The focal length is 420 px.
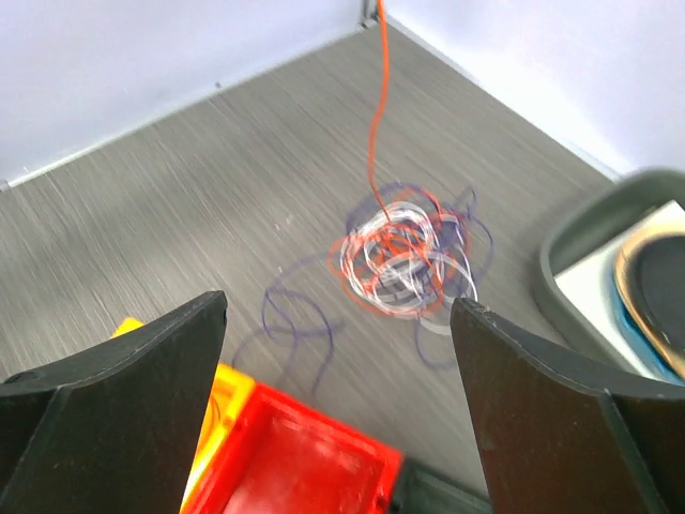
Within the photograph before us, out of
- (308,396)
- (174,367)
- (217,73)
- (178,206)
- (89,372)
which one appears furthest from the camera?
(217,73)

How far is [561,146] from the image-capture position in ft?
1.875

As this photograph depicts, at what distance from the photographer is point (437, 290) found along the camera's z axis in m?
0.450

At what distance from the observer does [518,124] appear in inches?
23.21

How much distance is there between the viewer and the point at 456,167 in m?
0.542

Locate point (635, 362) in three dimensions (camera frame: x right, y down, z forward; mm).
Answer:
(265, 96, 377)

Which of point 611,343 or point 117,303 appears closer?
point 611,343

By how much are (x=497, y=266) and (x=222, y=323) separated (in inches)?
15.26

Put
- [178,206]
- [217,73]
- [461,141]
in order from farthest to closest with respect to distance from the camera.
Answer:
[217,73] > [461,141] > [178,206]

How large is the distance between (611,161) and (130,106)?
2.219 feet

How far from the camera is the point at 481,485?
1.168ft

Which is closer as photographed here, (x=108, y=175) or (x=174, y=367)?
(x=174, y=367)

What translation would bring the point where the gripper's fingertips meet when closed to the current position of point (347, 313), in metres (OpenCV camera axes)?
(0.006, 0.040, 0.283)

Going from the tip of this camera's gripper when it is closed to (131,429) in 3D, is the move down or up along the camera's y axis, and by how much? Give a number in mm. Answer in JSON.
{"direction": "down", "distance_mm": 17}

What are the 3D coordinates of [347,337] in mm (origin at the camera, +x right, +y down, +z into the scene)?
(3, 81, 419)

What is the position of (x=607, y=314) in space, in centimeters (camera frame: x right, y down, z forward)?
(25.7, 5.6, 40.6)

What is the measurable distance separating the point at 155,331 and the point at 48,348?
388 millimetres

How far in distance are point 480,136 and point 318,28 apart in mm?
355

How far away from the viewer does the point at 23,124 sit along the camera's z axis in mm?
530

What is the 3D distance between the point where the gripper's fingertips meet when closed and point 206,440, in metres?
0.208

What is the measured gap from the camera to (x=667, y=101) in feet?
1.564

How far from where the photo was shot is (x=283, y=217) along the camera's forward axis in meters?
0.491

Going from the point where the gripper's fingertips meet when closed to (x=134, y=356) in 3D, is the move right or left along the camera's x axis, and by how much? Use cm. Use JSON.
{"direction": "left", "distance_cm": 4.2}

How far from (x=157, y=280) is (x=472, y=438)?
349 mm

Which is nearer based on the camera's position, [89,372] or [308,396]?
[89,372]

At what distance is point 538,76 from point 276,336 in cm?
50.3

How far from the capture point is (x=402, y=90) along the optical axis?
0.618 metres
